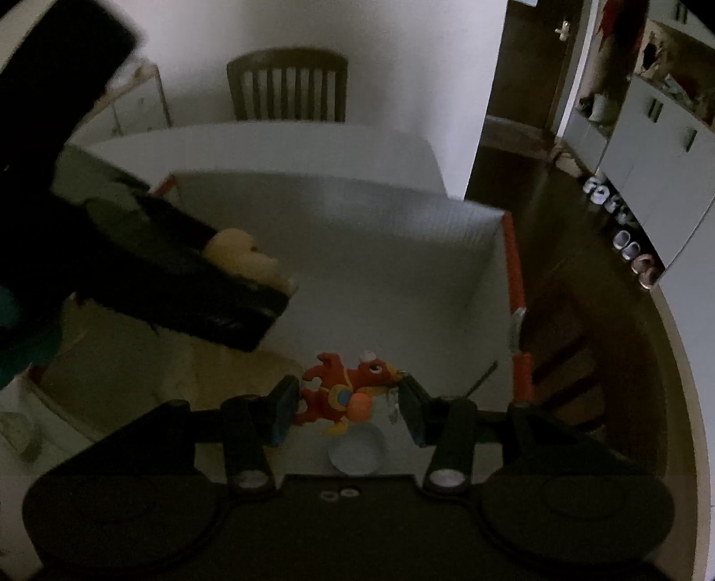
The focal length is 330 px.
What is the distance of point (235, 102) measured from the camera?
93.7 centimetres

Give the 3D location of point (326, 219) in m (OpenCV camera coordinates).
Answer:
(-0.023, -0.069, 0.240)

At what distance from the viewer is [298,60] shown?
0.814 m

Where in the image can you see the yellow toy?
(248,257)

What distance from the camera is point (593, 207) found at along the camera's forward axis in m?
1.637

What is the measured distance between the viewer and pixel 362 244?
0.251m

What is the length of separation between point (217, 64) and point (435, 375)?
1200 mm

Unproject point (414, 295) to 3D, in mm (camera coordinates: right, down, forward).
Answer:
(48, -14, 284)

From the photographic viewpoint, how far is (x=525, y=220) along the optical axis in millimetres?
1479

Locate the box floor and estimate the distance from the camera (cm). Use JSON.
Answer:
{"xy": [380, 277], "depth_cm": 27.6}

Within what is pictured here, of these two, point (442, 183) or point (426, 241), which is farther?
point (442, 183)

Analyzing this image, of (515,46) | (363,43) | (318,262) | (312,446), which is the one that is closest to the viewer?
(312,446)

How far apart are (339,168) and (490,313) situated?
0.296 metres

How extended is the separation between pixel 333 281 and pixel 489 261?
0.435ft

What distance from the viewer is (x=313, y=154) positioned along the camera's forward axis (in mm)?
426

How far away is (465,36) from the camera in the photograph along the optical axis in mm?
726

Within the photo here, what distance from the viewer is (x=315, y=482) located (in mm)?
58

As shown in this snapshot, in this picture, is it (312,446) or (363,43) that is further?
(363,43)

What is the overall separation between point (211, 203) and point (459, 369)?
0.237m
